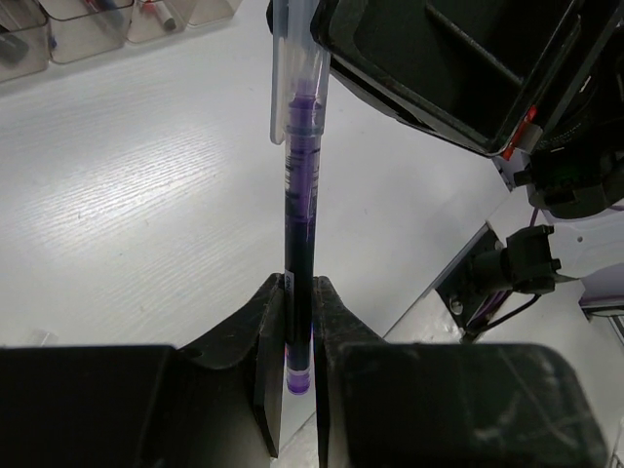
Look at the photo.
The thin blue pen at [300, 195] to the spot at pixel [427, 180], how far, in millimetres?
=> 542 millimetres
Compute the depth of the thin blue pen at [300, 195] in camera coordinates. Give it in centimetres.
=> 11.5 centimetres
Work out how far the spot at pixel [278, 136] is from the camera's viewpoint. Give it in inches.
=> 4.4 inches
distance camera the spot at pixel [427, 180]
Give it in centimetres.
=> 61.7 centimetres
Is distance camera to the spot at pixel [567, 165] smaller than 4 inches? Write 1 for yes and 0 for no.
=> 0
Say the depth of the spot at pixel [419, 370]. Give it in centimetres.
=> 3.3 centimetres
